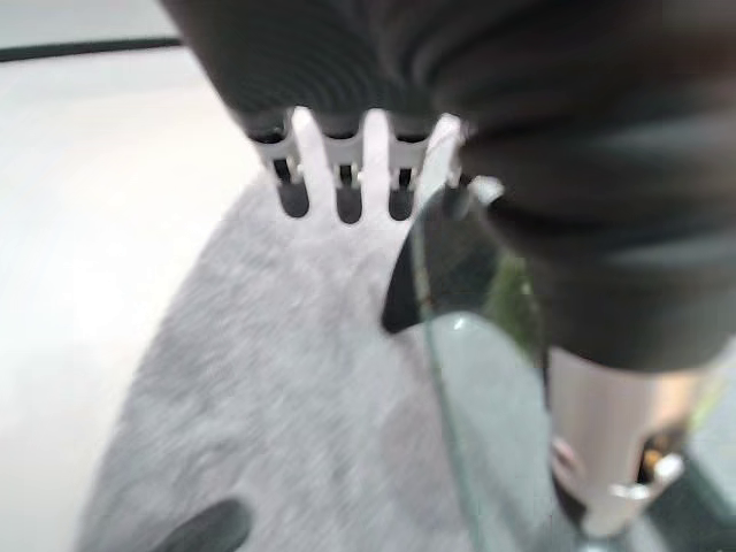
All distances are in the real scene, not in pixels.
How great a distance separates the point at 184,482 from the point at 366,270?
498mm

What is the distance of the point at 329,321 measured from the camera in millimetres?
719

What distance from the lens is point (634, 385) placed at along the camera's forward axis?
0.05m

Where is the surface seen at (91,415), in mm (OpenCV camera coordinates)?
(-424, 174, 542)

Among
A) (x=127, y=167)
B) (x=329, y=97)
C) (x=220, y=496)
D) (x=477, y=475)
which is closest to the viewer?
(x=329, y=97)

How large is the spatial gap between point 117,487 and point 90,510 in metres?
0.04

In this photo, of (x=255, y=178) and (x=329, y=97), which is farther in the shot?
(x=255, y=178)

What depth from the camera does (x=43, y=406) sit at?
530mm

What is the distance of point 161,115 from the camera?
0.83 metres

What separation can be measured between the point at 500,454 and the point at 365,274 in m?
0.55

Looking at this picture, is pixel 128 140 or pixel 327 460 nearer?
pixel 327 460

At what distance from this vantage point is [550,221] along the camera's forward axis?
0.05 m

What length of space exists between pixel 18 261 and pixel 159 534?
0.51 metres

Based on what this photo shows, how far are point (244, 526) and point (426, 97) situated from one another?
2.031 ft

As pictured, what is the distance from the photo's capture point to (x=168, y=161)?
2.571 feet

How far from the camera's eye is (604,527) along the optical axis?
74 millimetres

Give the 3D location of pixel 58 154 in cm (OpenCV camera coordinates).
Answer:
(-63.1, -29.0, 71.8)

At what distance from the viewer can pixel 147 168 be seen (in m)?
0.76

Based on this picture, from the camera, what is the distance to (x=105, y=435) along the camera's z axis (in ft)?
1.76

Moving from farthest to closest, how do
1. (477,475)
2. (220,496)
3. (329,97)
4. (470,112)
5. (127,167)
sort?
(127,167)
(220,496)
(477,475)
(329,97)
(470,112)

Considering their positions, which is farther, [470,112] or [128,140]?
[128,140]

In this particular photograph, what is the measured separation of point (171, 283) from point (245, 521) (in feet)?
1.39

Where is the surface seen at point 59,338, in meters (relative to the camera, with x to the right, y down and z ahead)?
(-0.503, 0.063, 0.578)
